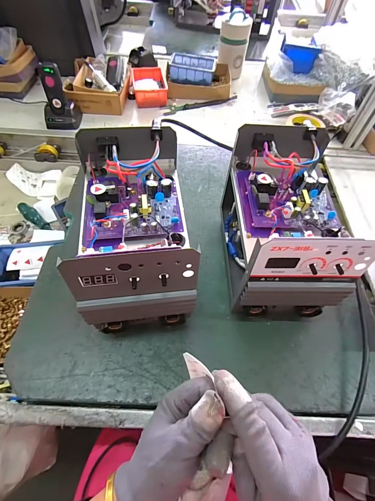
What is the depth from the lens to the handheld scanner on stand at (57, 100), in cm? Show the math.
Edge pixels: (54, 63), (64, 130)
Real size across the view: about 17.3 cm
Apparent size = sqrt((64 - 54)^2 + (130 - 63)^2) = 68 px
Focal length: about 270 px
Depth = focal length * real size / apparent size = 270 * 17.3 / 68 = 68.7 cm
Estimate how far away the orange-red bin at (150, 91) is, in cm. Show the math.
Edge pixels: (149, 67), (149, 108)
Real size across the view: about 12.5 cm
Apparent size = 108 - 67 = 41 px
Depth = focal length * real size / apparent size = 270 * 12.5 / 41 = 82.3 cm
